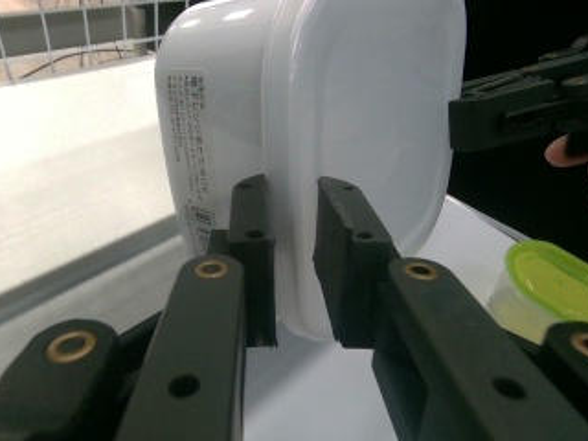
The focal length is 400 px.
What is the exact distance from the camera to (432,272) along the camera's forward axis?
0.078 meters

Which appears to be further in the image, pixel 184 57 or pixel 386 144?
pixel 386 144

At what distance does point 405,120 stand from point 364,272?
4.58 inches

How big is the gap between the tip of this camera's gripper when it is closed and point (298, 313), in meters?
0.050

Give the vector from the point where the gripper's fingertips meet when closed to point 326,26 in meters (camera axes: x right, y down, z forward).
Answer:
(0.007, -0.059, 0.005)

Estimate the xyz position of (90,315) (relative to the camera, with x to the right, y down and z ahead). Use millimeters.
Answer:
(-173, 81, 328)

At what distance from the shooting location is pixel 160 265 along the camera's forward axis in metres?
0.380

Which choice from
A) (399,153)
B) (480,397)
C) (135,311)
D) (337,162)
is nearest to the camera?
(480,397)

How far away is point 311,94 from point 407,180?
96 mm

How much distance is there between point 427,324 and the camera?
62mm

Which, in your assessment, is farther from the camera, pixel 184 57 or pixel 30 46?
pixel 30 46

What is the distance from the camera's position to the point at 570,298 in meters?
0.397

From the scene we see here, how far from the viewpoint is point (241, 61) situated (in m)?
0.134

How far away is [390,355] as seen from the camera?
8.0 cm

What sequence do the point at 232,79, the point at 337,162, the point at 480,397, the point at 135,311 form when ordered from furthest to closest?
the point at 135,311 → the point at 337,162 → the point at 232,79 → the point at 480,397

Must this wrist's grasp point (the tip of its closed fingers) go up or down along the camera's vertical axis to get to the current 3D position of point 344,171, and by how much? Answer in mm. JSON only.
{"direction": "up", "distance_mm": 22}

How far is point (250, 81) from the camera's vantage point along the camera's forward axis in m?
0.133

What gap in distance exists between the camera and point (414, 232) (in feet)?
0.678

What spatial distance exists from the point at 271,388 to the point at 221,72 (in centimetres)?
27.1

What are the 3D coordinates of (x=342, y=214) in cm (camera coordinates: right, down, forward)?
(1.1, -0.1, 9.4)

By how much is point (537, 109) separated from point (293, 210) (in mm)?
133

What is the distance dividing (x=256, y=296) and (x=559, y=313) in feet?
1.266

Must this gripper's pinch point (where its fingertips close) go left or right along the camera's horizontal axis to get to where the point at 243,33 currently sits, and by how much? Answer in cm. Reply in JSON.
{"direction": "left", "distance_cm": 1.9}

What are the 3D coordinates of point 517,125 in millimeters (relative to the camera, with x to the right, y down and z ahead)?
(100, -43, 186)

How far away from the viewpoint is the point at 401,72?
0.548ft

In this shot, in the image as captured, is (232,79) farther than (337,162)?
No

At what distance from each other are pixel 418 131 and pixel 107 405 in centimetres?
17.1
